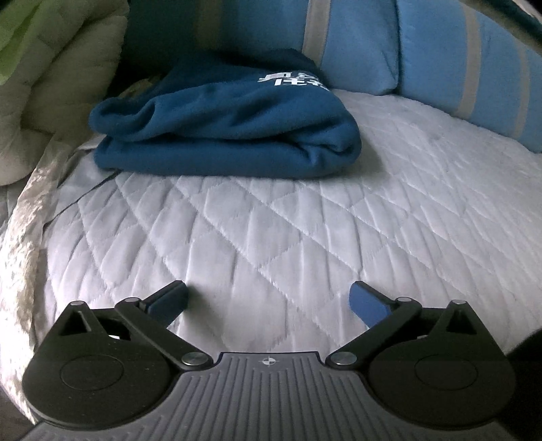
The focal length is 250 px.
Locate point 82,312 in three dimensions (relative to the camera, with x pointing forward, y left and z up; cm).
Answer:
(7.4, 7.2, -3.2)

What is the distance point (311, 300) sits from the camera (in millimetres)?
146

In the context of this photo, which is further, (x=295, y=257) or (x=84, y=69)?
(x=84, y=69)

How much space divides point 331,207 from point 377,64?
1.261ft

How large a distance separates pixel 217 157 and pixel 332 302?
142mm

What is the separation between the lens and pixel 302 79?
25.3cm

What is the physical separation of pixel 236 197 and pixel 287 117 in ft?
0.248

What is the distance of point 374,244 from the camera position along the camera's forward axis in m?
0.172

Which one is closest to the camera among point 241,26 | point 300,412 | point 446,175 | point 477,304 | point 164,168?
point 300,412

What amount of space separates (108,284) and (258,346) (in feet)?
0.349

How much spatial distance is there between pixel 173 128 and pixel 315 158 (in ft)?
0.384

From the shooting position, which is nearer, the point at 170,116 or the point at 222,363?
the point at 222,363

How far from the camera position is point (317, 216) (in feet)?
0.630

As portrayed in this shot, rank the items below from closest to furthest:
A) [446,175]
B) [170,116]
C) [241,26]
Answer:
[170,116]
[446,175]
[241,26]

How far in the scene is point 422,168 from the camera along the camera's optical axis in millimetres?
245

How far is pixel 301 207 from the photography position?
0.198 meters

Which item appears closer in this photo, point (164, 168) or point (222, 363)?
point (222, 363)

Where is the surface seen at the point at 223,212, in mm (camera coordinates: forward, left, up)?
(192, 35, 13)

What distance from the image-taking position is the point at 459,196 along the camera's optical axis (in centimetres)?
21.9

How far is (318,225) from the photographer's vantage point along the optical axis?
0.608ft

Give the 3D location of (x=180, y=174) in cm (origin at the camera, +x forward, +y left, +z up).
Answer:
(21.7, 8.0, 5.0)

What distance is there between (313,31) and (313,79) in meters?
0.204

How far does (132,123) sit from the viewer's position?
177 millimetres
